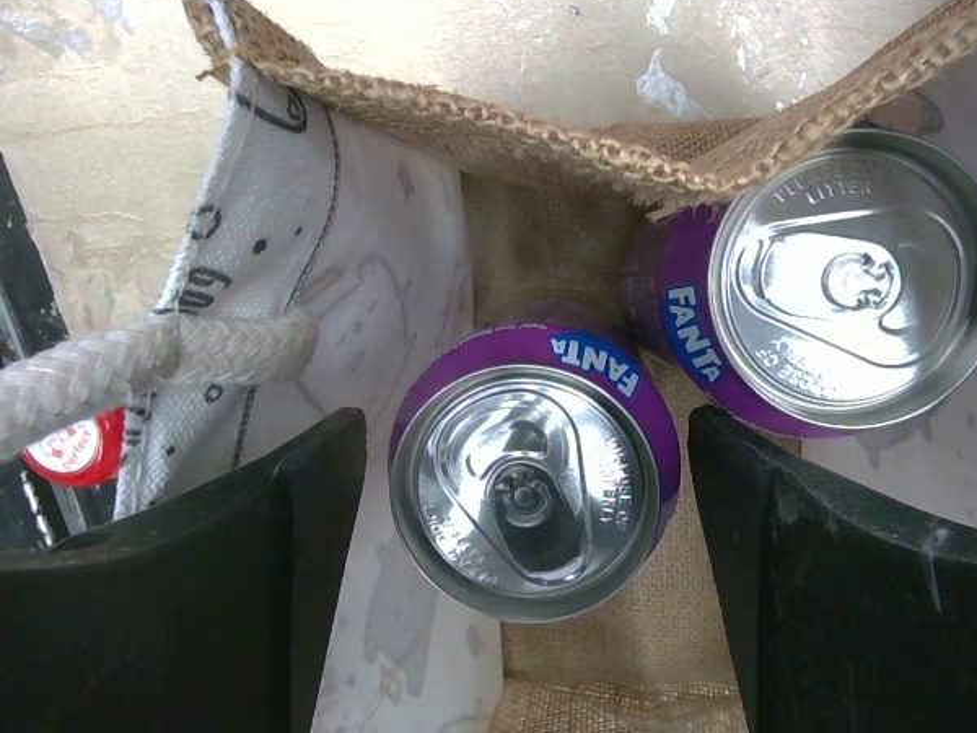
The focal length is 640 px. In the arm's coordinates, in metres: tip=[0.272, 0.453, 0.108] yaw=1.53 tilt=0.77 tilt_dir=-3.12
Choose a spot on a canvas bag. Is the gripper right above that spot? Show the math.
Canvas bag: at (526, 256)
Where the gripper would land: (527, 418)
Error right in the picture ≈ -0.006 m
Error up in the picture ≈ 0.040 m
Picture right, in the arm's axes = (cos(yaw), sin(yaw)) = (cos(1.53), sin(1.53)) = (0.041, 0.999)
Picture up, in the arm's axes = (-sin(yaw), cos(yaw)) = (-0.999, 0.041)
Move = error right × picture right + error up × picture up = -0.006 × (0.041, 0.999) + 0.040 × (-0.999, 0.041) = (-0.040, -0.004) m
Target = tip + move = (0.272, 0.453) + (-0.040, -0.004) = (0.232, 0.449) m
Length of the move = √((-0.040)² + (-0.004)²) = 0.040 m
Lined up (within 0.02 m)? 0.040 ≥ 0.02, so no
